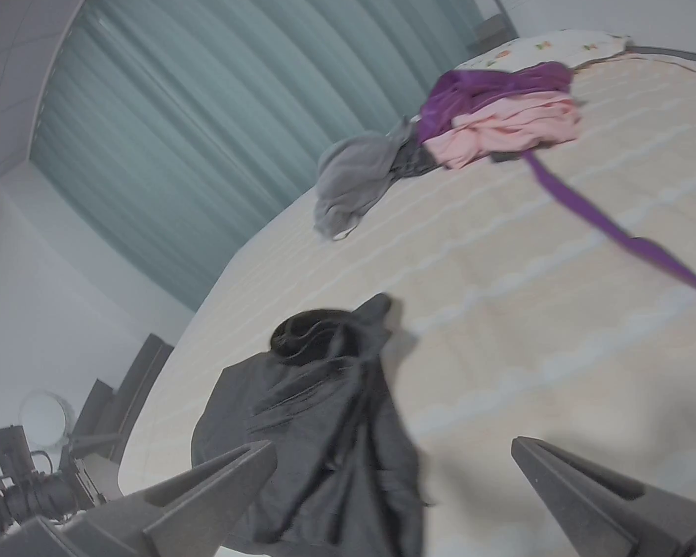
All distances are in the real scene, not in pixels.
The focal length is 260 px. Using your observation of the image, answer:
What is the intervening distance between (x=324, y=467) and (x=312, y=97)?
66.36 inches

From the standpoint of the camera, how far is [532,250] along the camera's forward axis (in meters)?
0.170

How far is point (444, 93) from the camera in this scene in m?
0.361

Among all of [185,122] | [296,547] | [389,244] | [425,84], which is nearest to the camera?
[296,547]

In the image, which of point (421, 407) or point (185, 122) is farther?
point (185, 122)

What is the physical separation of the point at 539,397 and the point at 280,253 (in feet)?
2.247

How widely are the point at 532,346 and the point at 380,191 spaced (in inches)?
16.79

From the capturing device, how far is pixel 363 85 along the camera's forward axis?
128.0 cm

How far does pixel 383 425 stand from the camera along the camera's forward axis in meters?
0.149

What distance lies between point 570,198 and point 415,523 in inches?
10.53

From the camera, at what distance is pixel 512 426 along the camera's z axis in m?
0.100

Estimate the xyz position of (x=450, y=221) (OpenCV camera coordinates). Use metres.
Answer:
(0.113, -0.067, 0.273)

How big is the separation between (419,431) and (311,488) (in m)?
0.085

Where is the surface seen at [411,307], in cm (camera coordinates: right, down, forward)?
(5.5, 2.4, 21.8)

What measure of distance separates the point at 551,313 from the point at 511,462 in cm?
9.3

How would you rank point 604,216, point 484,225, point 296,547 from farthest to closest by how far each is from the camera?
point 484,225, point 604,216, point 296,547

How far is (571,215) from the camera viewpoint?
0.164 metres

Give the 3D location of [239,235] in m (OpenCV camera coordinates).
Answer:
(-0.834, -0.345, 1.946)

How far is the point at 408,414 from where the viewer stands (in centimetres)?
14.7

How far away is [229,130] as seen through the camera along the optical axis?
1485 millimetres

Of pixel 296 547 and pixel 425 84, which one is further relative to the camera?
pixel 425 84

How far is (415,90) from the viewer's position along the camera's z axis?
125.2cm
